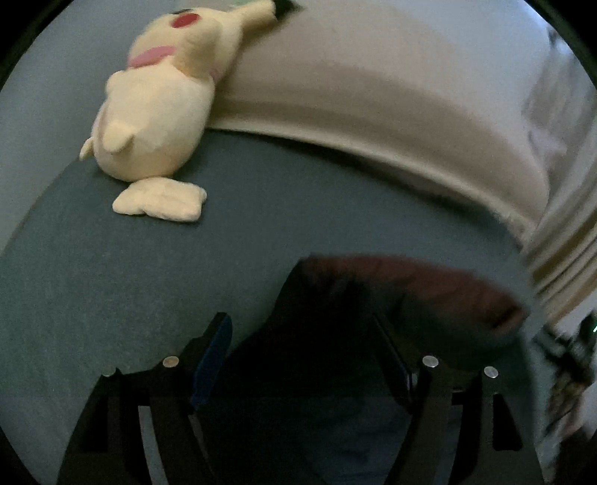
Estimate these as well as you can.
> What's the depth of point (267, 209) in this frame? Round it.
Estimated at 31 cm.
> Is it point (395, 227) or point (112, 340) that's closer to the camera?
Looks like point (112, 340).
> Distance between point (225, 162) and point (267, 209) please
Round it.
Somewhere around 13 cm.
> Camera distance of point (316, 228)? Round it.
Roughly 31 cm from the viewpoint.
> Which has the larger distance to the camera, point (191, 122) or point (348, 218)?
My answer is point (348, 218).
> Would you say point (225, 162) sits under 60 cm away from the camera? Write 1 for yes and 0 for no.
1
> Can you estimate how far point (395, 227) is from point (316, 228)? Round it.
16 cm or so.
